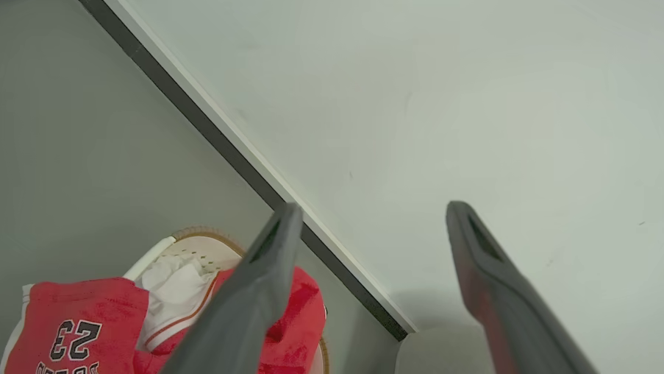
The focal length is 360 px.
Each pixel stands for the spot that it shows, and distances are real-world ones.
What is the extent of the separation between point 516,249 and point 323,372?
427 millimetres

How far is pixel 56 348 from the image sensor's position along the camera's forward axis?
0.30 meters

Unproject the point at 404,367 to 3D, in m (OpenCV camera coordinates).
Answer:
(0.140, 0.348, 0.682)

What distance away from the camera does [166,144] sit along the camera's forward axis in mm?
636

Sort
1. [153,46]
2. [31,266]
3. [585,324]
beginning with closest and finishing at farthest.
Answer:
[31,266] < [153,46] < [585,324]

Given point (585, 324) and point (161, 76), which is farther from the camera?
point (585, 324)

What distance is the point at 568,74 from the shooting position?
475 millimetres

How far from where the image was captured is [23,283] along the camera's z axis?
0.42 metres

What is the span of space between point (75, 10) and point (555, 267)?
37.94 inches

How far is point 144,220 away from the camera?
555 millimetres

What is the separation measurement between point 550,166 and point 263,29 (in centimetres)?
50.7

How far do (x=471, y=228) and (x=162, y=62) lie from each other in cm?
66.4

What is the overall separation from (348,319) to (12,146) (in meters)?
0.66

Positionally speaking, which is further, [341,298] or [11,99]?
[341,298]

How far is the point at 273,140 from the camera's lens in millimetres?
674

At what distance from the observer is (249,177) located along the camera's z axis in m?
0.73

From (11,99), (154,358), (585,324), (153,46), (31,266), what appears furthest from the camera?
(585,324)

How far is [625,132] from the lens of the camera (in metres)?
0.49

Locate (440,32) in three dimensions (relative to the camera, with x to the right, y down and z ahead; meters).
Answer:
(0.153, -0.219, 0.493)

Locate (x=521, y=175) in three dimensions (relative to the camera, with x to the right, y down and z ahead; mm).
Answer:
(322, -19, 580)

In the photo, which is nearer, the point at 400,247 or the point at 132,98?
the point at 132,98

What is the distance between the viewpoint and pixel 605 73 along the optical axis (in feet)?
1.51

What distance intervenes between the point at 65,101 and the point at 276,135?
309 millimetres
